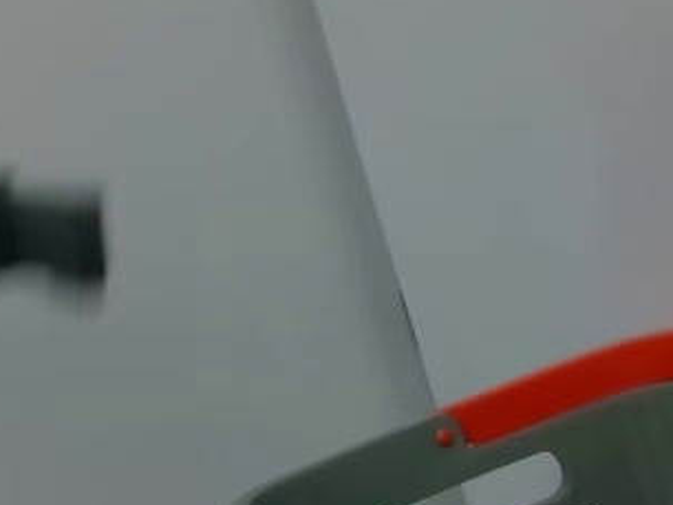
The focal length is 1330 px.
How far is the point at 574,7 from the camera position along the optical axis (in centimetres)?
71.2

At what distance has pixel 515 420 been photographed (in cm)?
68.3

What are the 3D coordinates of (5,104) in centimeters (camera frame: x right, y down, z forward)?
(-20.8, -9.4, 84.0)

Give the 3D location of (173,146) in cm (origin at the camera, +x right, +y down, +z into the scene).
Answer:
(-10.8, -7.0, 88.3)

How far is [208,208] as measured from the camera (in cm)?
89.2

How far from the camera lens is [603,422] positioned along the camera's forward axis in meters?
0.693

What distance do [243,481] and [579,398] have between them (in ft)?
0.932

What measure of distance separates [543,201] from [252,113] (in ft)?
0.733

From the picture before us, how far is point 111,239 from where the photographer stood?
865 mm

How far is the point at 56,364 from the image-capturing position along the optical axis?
33.38 inches

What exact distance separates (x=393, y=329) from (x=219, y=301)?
5.23 inches

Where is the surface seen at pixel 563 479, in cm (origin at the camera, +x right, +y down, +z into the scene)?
(11.6, 11.7, 69.5)

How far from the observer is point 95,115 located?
2.832ft

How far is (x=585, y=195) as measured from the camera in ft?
2.454

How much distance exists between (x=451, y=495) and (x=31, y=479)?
1.034 ft

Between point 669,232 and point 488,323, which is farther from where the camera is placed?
point 488,323

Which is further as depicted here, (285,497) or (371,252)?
(371,252)

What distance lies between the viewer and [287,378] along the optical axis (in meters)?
0.911

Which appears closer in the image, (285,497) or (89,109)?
(285,497)

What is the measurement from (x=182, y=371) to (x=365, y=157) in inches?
7.61

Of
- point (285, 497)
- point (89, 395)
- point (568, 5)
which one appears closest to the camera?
point (285, 497)

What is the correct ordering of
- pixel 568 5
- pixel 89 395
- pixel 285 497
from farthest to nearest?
pixel 89 395, pixel 568 5, pixel 285 497

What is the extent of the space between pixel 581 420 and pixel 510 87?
200mm
